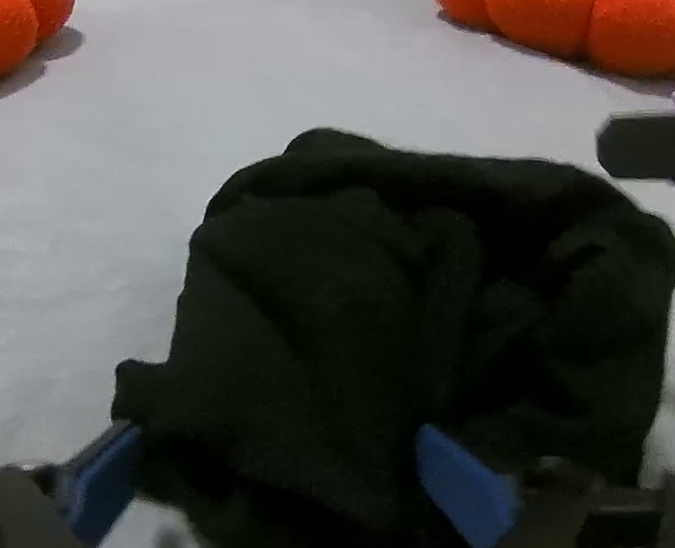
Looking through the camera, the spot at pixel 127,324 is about 24.6 cm away.
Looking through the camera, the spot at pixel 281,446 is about 14.3 cm away.
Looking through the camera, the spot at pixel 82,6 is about 66.5 cm away.
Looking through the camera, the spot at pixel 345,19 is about 67.9 cm away.
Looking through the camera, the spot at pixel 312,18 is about 67.6 cm away.
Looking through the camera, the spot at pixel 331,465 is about 14.1 cm away.
